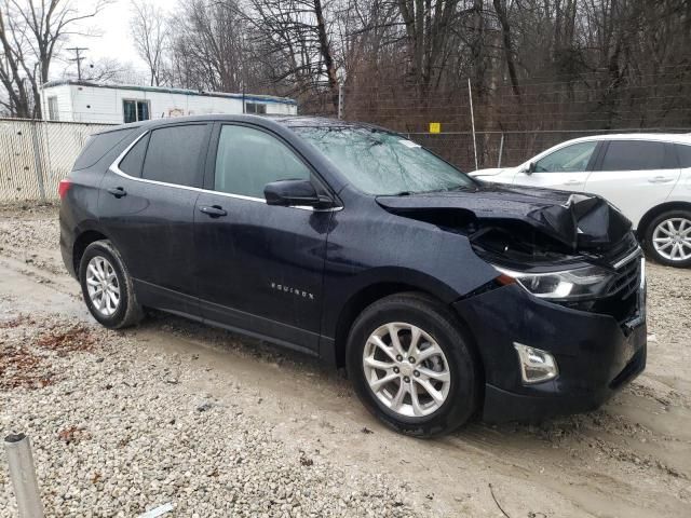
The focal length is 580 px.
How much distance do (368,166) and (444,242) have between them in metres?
0.99

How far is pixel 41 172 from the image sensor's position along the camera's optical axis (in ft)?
42.8

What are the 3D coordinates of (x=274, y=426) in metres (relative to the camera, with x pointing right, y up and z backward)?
(-0.41, -0.97, -3.32)

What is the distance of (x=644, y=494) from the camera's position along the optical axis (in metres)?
2.78

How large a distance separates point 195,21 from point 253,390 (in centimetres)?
4335

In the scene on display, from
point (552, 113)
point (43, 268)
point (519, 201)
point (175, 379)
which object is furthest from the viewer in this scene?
point (552, 113)

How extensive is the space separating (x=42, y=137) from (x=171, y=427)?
11.9 meters

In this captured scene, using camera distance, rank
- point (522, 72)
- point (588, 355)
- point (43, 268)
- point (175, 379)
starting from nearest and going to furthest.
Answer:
point (588, 355)
point (175, 379)
point (43, 268)
point (522, 72)

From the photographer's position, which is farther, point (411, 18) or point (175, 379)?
point (411, 18)

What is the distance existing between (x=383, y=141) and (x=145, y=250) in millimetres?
1986

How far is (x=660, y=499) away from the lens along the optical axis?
2.75 metres

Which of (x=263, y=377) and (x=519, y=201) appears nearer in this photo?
(x=519, y=201)

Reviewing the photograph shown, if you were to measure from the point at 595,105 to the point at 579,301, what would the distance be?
11907mm

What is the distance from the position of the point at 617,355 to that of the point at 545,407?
0.45 m

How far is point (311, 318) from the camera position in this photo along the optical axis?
3498mm

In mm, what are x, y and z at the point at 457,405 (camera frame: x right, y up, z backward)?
(578, -756, -2977)

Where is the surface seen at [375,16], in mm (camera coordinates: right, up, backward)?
(924, 7545, -17922)

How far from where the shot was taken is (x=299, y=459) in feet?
9.81

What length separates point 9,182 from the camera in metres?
12.8

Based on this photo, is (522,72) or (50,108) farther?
(50,108)

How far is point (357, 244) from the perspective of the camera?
3.23 metres

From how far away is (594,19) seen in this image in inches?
684

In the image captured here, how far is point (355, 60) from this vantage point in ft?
51.6
